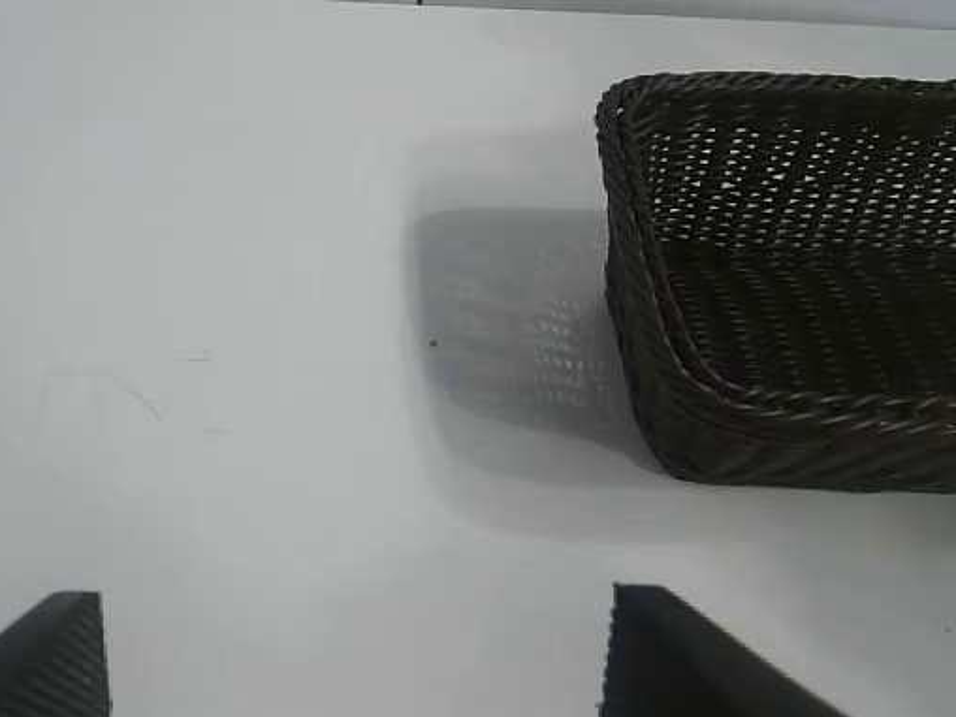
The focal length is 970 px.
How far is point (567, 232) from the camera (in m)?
0.532
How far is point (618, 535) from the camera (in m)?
0.412
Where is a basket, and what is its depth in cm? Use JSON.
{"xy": [781, 264], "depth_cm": 50.6}
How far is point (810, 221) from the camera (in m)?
0.495
